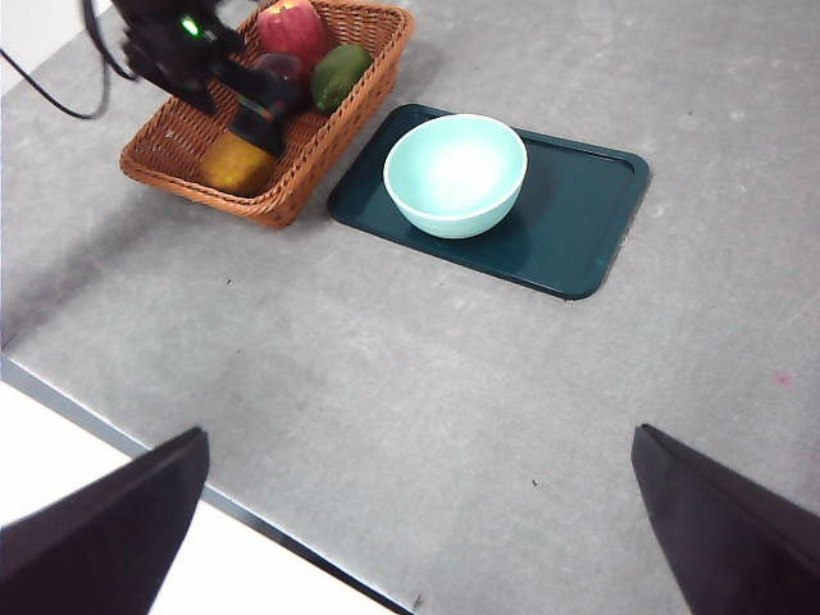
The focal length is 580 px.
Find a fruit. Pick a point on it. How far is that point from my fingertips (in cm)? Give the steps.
Where the fingertips would meet: pixel (424, 444), depth ≈ 12.3 cm
Fruit: pixel (342, 67), depth ≈ 57.5 cm
Forward = object depth − fingertip depth = 57.5 − 12.3 = 45.2 cm
Right of the fingertips ≈ -7.8 cm
Down from the fingertips ≈ -26.7 cm
Distance = √(forward² + right² + down²) = √(45.2² + (-7.8)² + (-26.7)²) = 53.1 cm
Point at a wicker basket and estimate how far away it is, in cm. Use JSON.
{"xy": [163, 154], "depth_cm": 58.0}
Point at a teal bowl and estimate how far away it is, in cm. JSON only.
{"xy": [454, 172], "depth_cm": 53.1}
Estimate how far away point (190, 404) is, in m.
0.469
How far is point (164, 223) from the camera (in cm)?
58.3
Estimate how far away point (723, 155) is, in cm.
51.7
